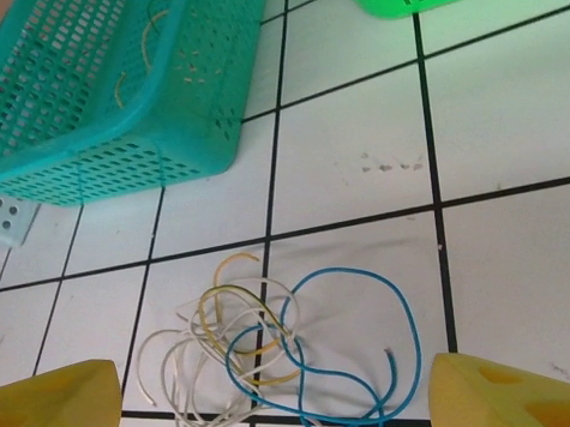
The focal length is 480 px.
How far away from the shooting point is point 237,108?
1.088 ft

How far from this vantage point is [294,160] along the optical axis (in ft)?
0.992

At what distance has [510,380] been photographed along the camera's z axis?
0.079 m

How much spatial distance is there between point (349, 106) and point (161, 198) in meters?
0.156

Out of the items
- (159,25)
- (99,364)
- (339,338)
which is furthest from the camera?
(159,25)

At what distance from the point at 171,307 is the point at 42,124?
24.1 centimetres

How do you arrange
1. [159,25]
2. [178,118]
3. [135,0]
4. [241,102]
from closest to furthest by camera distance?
[178,118] < [241,102] < [159,25] < [135,0]

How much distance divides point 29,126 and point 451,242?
369 mm

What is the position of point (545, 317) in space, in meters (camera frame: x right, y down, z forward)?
(0.104, 0.041, 0.194)

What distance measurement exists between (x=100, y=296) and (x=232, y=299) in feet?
0.403

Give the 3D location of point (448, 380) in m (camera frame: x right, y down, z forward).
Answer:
(0.029, 0.030, 0.086)

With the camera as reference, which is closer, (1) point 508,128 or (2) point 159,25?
(1) point 508,128

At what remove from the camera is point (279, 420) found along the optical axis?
231 mm

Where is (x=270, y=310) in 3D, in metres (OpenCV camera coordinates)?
(-0.008, 0.053, 0.262)

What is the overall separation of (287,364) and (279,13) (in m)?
0.276

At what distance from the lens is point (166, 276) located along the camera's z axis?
31.6 cm

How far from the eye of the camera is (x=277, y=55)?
1.174ft

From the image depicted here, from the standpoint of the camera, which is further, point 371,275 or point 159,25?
point 159,25

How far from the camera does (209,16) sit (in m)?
0.295

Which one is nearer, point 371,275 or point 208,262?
point 371,275

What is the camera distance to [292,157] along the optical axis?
0.998 ft

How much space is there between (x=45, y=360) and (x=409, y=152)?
29.6 cm

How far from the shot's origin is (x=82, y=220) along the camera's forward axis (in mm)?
400
